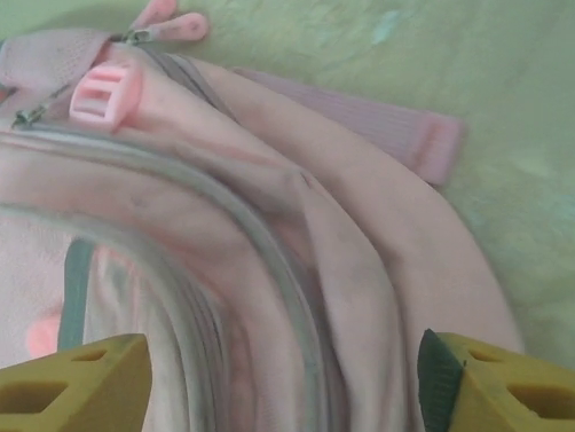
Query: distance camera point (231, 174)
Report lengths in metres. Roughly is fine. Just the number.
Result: 0.16
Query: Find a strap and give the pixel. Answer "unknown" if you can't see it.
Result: (401, 131)
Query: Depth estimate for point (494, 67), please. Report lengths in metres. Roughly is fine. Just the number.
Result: 0.16
